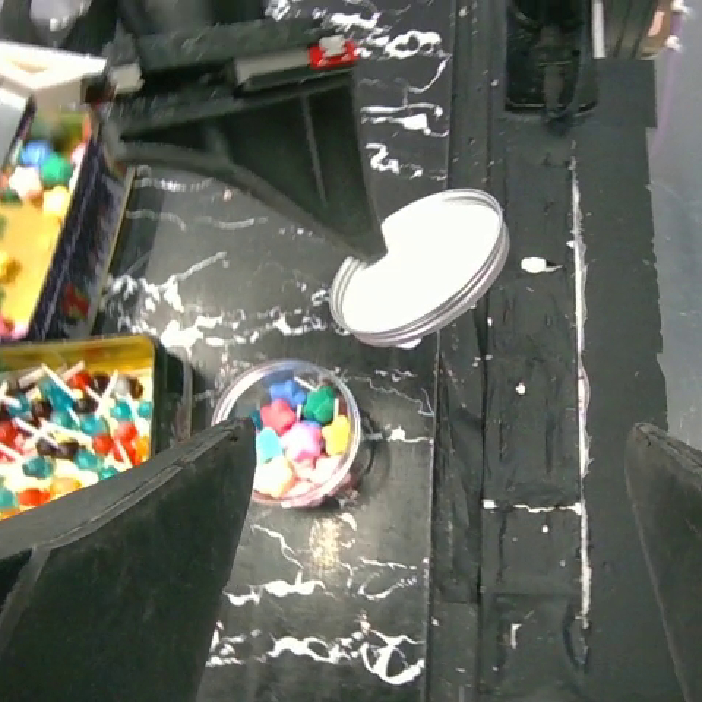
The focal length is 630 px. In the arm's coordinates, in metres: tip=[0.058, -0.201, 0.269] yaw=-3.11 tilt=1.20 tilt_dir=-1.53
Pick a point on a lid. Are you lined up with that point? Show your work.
Lid: pixel (401, 296)
Going straight down, the gripper lands at: (449, 517)
Gap right in the picture ≈ -0.018 m
Gap up in the picture ≈ 0.080 m
Picture right, in the arm's axes = (cos(yaw), sin(yaw)) = (cos(-3.11), sin(-3.11)) = (-1.000, -0.032)
Picture up, in the arm's axes = (-sin(yaw), cos(yaw)) = (0.032, -1.000)
Move = gap right × picture right + gap up × picture up = -0.018 × (-1.000, -0.032) + 0.080 × (0.032, -1.000) = (0.021, -0.079) m
Target = tip + move = (0.058, -0.201) + (0.021, -0.079) = (0.079, -0.280) m
Length of the move = √(0.021² + (-0.079)²) = 0.082 m
Lined up (within 0.02 m)? 0.082 ≥ 0.02, so no
